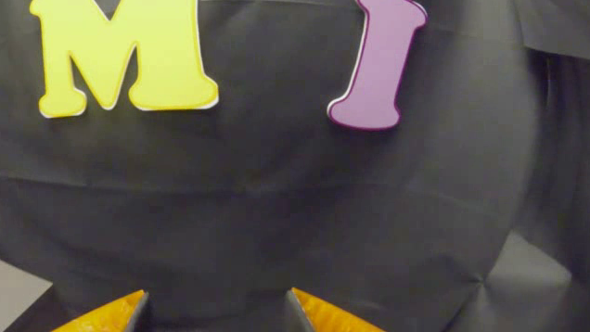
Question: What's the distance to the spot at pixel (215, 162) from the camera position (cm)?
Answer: 51.6

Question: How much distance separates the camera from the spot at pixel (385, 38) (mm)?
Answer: 443

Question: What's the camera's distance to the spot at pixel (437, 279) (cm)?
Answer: 56.1

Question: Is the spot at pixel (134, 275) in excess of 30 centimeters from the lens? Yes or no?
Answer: Yes

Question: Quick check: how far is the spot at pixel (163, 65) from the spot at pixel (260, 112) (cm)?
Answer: 18.6

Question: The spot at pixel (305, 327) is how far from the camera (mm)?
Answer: 104

